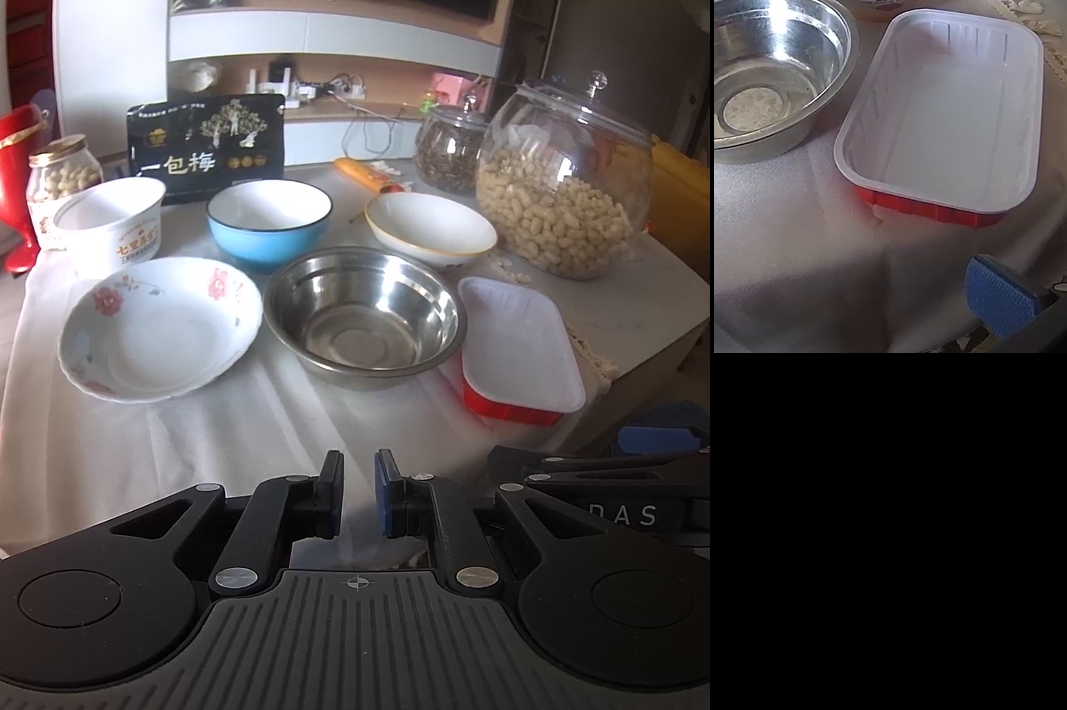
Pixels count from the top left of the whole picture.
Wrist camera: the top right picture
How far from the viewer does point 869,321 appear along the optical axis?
0.287 meters

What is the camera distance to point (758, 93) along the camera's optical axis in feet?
1.149

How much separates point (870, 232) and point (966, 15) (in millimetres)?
190

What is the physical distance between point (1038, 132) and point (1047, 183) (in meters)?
0.038

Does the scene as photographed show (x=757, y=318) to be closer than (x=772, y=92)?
Yes

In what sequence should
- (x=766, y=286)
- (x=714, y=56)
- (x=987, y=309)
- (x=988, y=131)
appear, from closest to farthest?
1. (x=987, y=309)
2. (x=766, y=286)
3. (x=988, y=131)
4. (x=714, y=56)

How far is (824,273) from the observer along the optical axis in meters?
0.265

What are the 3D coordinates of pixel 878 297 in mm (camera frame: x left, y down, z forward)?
(6, 74, 281)

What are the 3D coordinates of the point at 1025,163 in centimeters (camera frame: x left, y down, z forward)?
(-7.9, -0.6, 26.6)

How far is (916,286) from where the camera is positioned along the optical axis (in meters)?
0.286

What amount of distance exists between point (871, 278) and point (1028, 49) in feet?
0.661

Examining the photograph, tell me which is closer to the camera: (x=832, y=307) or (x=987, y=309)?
(x=987, y=309)

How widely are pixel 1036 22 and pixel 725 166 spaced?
29.3 centimetres

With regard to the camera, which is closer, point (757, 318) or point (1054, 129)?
point (757, 318)

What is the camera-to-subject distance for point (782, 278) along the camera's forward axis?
0.260 metres

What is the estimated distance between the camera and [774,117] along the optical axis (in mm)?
335

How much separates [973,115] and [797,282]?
16.6cm

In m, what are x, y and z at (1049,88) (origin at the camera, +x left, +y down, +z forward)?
(-0.124, -0.065, 0.342)

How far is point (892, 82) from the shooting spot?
33.9 cm

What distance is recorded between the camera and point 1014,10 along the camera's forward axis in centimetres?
40.7

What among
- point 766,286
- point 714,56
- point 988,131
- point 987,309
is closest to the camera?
point 987,309

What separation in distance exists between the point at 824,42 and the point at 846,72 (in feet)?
0.216

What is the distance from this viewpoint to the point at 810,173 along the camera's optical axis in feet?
0.991
